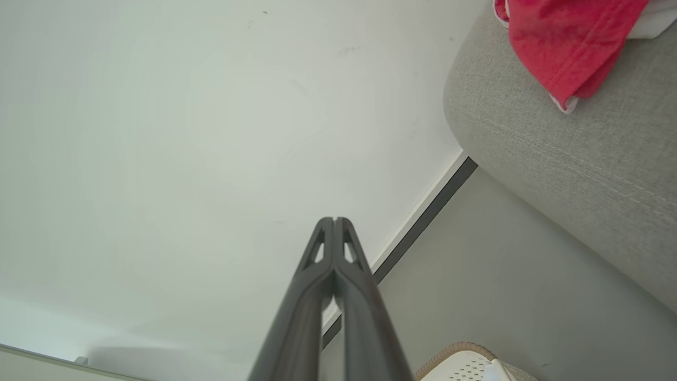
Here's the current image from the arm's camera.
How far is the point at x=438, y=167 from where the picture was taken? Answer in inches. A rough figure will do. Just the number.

28

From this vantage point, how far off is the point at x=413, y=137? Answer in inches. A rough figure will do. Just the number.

26

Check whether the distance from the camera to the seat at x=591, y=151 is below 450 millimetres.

Yes.

